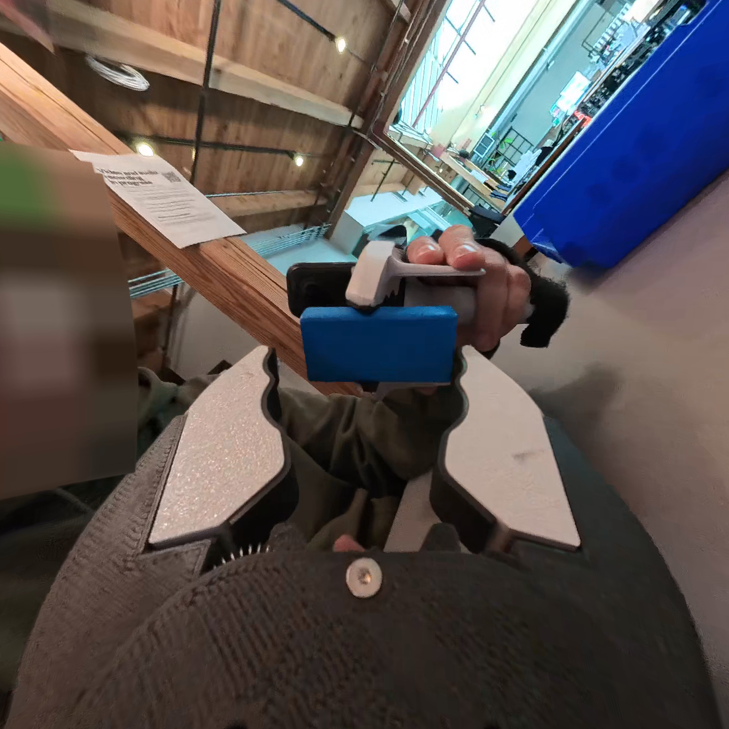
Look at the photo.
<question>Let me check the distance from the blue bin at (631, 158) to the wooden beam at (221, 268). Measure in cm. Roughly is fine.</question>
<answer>97 cm.</answer>
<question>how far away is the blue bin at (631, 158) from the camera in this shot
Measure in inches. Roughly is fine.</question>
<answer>11 in.</answer>
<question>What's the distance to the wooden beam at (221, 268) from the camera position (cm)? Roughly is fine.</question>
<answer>95 cm.</answer>
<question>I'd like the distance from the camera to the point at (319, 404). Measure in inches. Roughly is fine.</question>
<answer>18 in.</answer>
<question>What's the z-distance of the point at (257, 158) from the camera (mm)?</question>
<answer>3760 mm.</answer>
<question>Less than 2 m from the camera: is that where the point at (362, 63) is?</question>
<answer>No.</answer>
